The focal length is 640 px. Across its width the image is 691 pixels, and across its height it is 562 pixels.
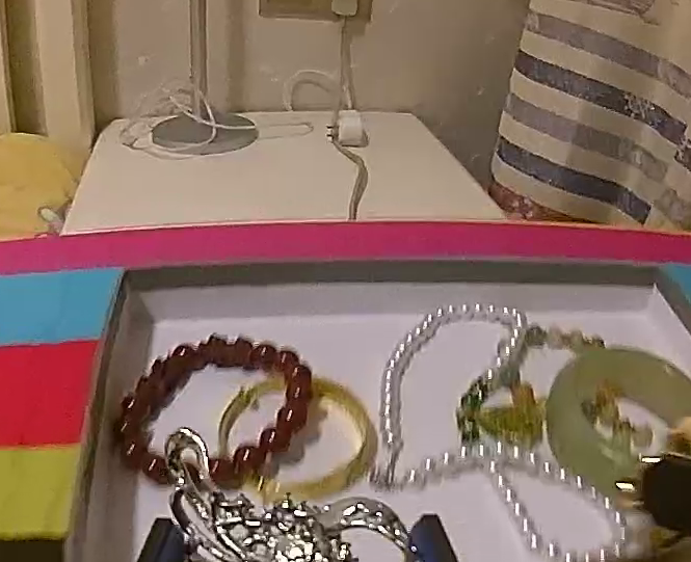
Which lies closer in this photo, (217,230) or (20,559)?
(20,559)

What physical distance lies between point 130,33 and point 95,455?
2.860 ft

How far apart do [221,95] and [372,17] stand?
272 millimetres

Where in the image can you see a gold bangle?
(300,437)

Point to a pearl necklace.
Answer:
(447, 402)

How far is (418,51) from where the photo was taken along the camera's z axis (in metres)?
1.019

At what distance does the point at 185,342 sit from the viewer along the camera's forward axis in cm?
28.9

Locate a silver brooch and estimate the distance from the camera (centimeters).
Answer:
[288,560], 11.2 centimeters

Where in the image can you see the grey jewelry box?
(103, 422)

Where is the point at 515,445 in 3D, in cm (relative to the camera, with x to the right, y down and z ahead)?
(6.9, 6.3, 24.3)

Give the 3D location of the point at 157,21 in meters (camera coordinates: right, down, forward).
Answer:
(-0.279, -0.411, 0.907)

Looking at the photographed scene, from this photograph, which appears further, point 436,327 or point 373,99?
point 373,99

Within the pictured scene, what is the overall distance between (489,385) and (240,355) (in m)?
0.109

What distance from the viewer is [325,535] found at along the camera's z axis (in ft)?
0.389

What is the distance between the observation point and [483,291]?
1.058 feet

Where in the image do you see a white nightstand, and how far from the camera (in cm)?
(281,170), 80.9 cm

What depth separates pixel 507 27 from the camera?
3.346ft

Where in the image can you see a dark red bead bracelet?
(211, 410)

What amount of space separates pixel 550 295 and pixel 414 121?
75.7cm

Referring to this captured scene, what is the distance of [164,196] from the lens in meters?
0.736

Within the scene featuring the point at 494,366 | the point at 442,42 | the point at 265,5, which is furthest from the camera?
the point at 442,42

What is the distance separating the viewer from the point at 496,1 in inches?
39.00

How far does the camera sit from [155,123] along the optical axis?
3.085 feet
